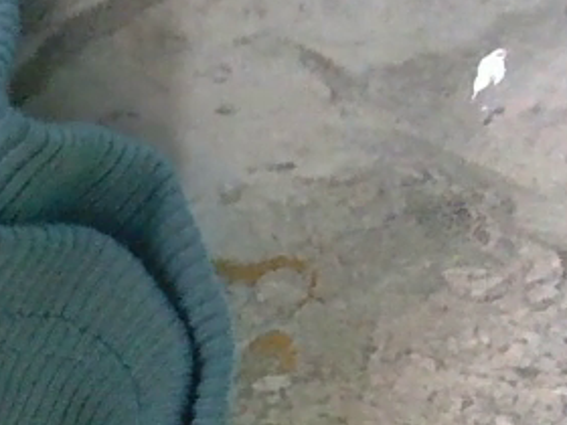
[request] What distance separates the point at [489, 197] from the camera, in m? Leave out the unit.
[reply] 0.082
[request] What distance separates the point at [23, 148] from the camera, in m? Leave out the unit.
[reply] 0.068
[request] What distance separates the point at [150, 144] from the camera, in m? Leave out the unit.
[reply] 0.077
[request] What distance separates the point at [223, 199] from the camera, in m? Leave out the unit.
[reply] 0.080
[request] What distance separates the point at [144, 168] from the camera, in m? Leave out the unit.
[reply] 0.074
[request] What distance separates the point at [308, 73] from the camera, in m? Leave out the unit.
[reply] 0.075
